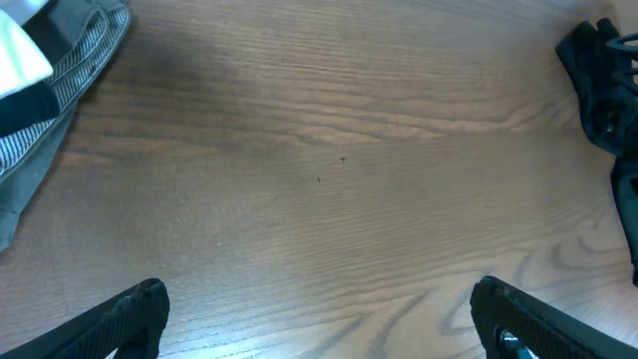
<question>From the gripper, is the white garment near (25, 66) toward the right or left edge of the image?</question>
<answer>left</answer>
<question>What's the sideways direction that gets the gripper clear of the dark fabric near (30, 106)?</question>
<answer>right</answer>
